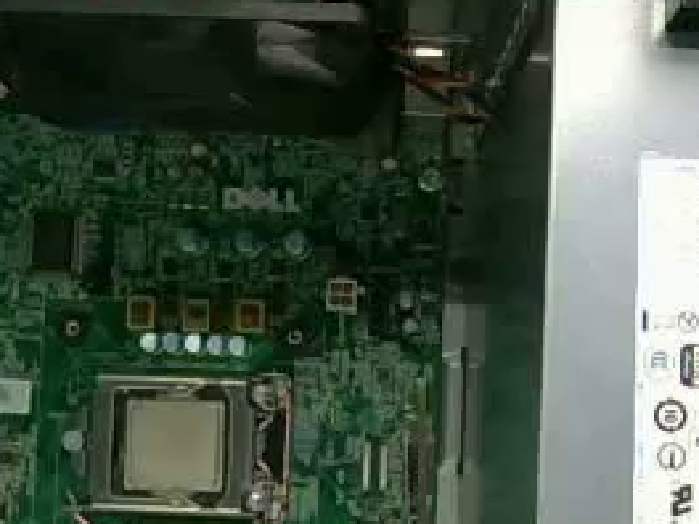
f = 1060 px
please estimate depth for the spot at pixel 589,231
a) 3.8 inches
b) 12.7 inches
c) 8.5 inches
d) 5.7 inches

c

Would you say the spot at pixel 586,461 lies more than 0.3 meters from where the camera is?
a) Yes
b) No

b

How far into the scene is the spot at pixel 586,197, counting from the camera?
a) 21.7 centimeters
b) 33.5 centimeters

a

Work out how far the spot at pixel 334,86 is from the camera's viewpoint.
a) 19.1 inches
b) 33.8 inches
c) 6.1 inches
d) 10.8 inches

d

